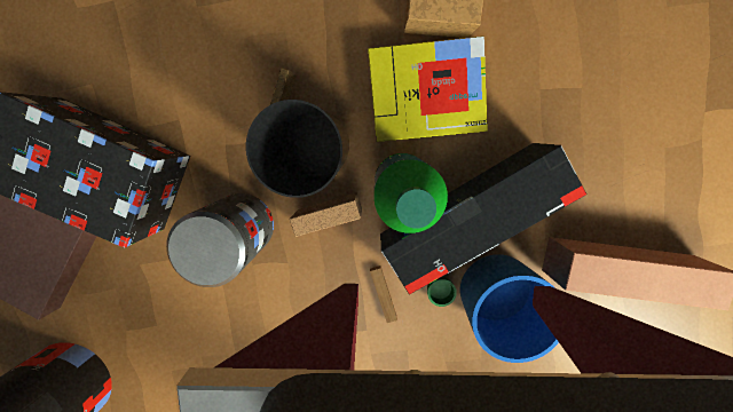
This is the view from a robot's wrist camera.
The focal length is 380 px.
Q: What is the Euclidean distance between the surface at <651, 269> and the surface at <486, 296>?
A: ~17.6cm
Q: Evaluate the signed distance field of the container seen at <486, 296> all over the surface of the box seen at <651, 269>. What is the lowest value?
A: ~1.0cm
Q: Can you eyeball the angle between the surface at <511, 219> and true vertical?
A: ~90 deg
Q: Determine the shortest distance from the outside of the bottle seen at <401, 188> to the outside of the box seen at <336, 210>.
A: ~2.2cm
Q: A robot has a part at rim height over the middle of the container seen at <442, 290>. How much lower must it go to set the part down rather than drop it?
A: ~1.3cm
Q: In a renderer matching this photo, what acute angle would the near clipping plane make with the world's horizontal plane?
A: ~11 deg
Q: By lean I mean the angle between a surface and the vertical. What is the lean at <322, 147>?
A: ~90 deg
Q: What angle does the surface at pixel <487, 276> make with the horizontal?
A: ~87 deg
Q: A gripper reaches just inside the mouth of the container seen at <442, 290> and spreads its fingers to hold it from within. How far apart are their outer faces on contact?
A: ~2.9cm
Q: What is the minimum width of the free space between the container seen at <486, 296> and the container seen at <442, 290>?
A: ~0.7cm
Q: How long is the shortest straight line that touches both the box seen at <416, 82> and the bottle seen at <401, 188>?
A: ~1.6cm
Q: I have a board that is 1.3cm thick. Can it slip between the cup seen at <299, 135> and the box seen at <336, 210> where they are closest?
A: yes
